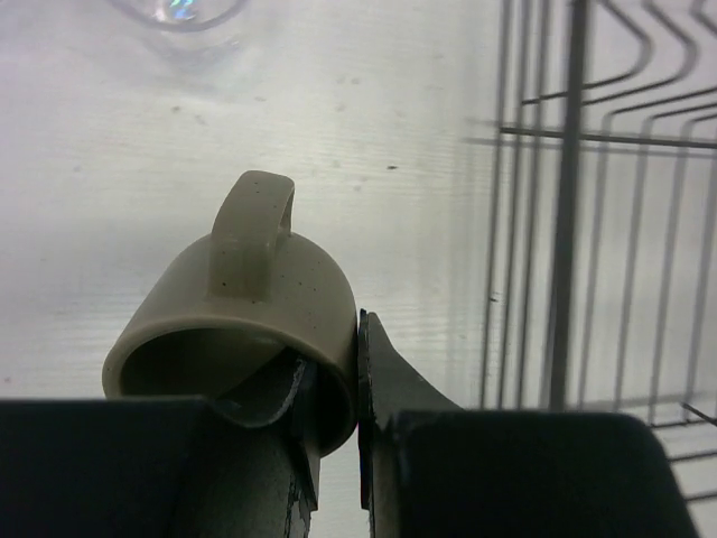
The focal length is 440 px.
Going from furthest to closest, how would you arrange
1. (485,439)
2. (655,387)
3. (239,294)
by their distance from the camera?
(655,387) > (239,294) > (485,439)

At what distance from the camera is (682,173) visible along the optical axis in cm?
30.5

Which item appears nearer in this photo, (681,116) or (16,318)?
(16,318)

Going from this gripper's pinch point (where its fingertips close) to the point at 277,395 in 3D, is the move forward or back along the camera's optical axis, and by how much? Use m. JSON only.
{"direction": "back", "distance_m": 0.064}

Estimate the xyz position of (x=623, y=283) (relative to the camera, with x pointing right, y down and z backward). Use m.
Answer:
(0.181, 0.007, -0.304)

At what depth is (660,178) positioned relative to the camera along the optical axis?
301mm

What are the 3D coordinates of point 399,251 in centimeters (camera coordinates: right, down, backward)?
(2.0, -1.2, -25.9)

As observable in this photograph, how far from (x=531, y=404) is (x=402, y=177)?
0.582 ft

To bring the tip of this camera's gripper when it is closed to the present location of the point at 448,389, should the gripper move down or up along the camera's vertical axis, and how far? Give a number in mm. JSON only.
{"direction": "down", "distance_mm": 51}

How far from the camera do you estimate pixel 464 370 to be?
0.281 m

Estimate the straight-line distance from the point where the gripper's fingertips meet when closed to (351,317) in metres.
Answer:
0.027

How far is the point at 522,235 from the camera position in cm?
27.9

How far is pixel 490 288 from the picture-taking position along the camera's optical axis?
0.278 meters

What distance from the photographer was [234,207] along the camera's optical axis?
0.098m

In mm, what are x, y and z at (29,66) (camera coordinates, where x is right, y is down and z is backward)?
(-157, -96, -202)

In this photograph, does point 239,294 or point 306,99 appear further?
point 306,99

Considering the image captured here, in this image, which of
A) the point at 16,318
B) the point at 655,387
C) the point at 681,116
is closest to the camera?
the point at 16,318

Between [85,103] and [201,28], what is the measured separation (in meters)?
0.067

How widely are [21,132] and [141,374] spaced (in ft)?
0.541

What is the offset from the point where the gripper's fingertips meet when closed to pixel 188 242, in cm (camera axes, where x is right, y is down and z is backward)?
(-8.5, -4.0, -8.1)

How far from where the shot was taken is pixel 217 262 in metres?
0.094

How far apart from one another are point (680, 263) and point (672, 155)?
7.8 cm

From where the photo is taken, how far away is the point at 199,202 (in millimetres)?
228

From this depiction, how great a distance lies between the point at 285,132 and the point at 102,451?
0.719ft

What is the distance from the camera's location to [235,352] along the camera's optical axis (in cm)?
13.5

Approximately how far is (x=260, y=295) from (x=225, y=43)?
0.591 ft

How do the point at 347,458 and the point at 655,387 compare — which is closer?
the point at 347,458
